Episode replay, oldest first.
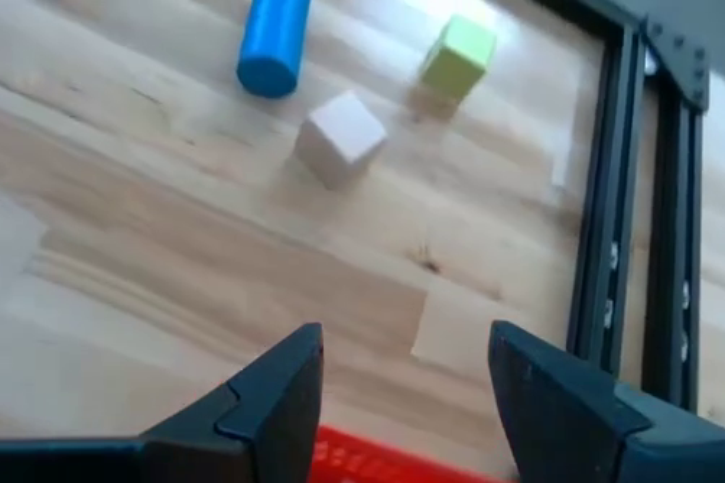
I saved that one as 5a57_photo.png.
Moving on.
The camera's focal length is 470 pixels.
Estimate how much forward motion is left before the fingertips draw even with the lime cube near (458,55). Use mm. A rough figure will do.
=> About 189 millimeters, forward only.
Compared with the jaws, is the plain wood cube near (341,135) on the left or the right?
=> Left, judging by the image.
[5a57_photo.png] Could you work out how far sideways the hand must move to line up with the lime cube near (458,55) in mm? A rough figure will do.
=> Approximately 39 millimeters to the right.
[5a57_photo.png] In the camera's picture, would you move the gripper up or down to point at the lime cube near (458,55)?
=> Shift up.
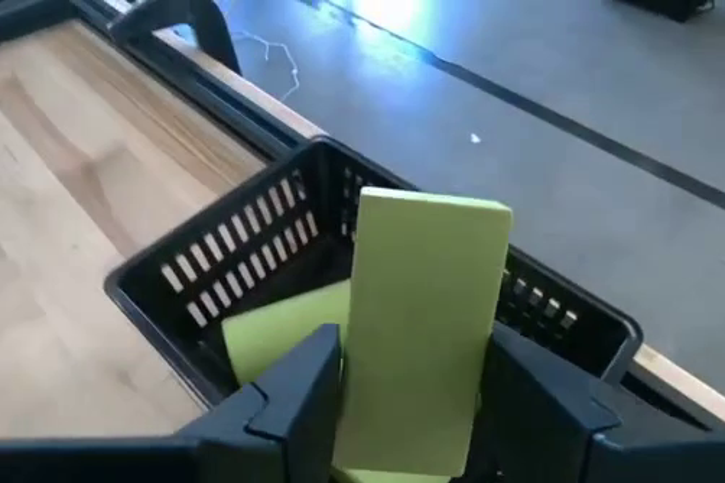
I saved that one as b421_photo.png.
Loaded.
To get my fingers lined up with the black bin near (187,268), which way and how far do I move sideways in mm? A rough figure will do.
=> Close to 88 millimeters to the left.
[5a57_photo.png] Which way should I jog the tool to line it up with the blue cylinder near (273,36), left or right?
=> Left, I think.
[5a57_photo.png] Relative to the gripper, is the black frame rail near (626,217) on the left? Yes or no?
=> No
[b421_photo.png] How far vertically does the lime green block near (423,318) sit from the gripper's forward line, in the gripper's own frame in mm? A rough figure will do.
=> You need 11 millimeters up.
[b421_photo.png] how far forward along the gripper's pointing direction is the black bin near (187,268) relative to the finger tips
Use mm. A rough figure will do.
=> 90 millimeters more.
